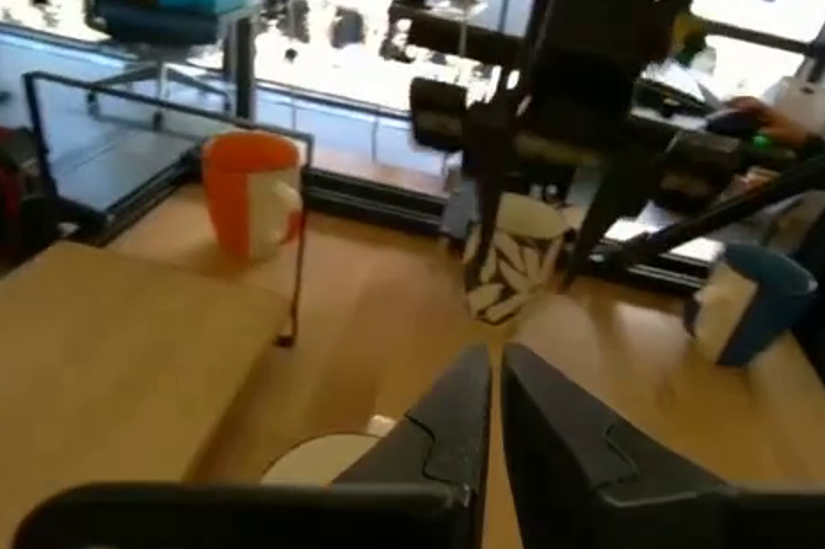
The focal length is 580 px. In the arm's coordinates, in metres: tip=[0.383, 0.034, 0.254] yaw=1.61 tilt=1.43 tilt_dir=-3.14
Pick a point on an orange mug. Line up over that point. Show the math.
Orange mug: pixel (251, 176)
Where the gripper would land: below the image
Offset right in the image ≈ -0.147 m
Offset up in the image ≈ 0.385 m
Image right, in the arm's axes = (cos(yaw), sin(yaw)) = (cos(1.61), sin(1.61)) = (-0.039, 0.999)
Image up, in the arm's axes = (-sin(yaw), cos(yaw)) = (-0.999, -0.039)
Move = offset right * image right + offset up * image up = -0.147 * (-0.039, 0.999) + 0.385 * (-0.999, -0.039) = (-0.379, -0.162) m
New position = tip + move = (0.383, 0.034) + (-0.379, -0.162) = (0.004, -0.128) m
Distance to move = sqrt((-0.379)^2 + (-0.162)^2) = 0.412 m
Lined up already (within 0.02 m)? 0.412 >= 0.02, so no
